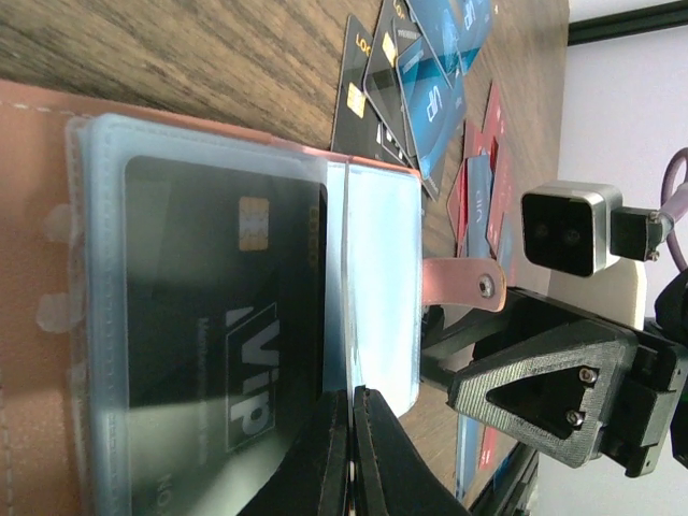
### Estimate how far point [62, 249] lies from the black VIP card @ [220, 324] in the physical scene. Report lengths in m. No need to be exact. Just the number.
0.03

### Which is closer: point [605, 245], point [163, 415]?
point [163, 415]

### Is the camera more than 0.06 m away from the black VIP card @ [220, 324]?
Yes

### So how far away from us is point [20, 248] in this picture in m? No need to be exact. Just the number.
0.06

